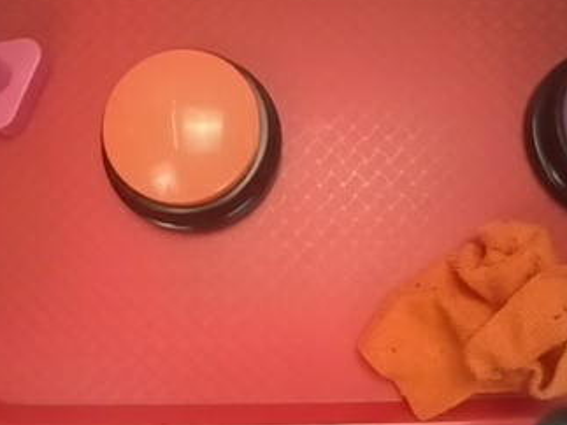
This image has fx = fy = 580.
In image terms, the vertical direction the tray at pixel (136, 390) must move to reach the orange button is up.
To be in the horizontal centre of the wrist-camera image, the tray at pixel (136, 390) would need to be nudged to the right.
